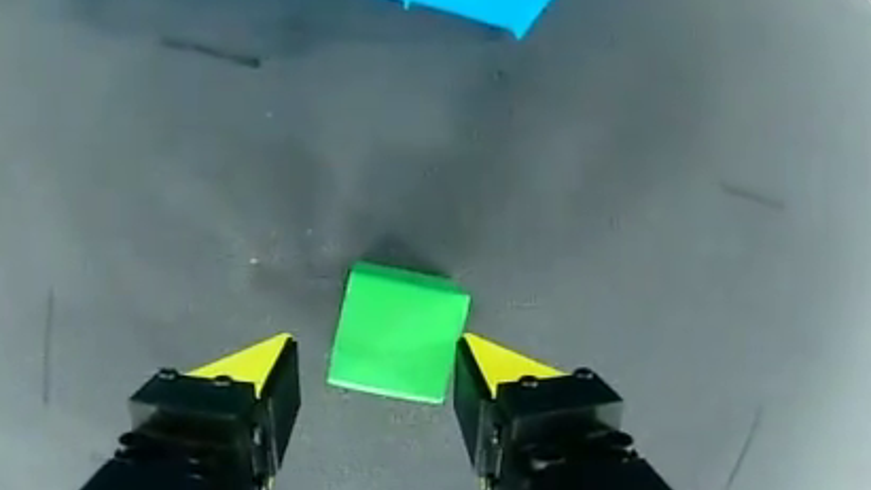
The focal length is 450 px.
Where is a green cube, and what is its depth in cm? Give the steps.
Position in the image: (403, 319)
Edge pixels: (340, 320), (456, 347)
Size in the image = √((456 − 340)² + (347 − 320)²) = 119 px
Actual size ≈ 2.8 cm
Distance = focal length × actual size ÷ size in the image = 450 × 2.8 ÷ 119 = 10.6 cm
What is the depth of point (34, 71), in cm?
13.0
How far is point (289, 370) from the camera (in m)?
0.097
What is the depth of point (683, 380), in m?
0.125
